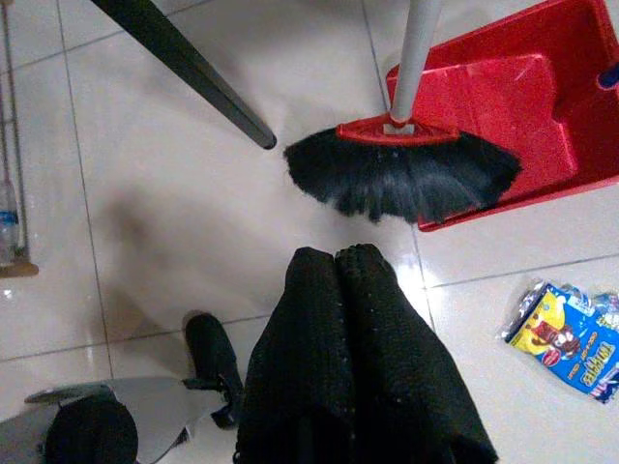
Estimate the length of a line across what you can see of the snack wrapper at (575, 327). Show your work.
Real size: about 12.7 cm
Edges: (550, 370), (596, 293)
Size in the image = sqrt((596 - 550)^2 + (370 - 293)^2) = 90 px
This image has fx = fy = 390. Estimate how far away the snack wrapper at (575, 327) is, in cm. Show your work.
Depth = focal length * real size / size in the image = 390 * 12.7 / 90 = 55.0 cm
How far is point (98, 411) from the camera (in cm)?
31.9
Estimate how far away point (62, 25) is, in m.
0.714
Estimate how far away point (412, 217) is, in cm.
59.4
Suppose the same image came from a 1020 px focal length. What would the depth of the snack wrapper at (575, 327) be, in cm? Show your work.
Depth = focal length * real size / size in the image = 1020 * 12.7 / 90 = 143.9 cm
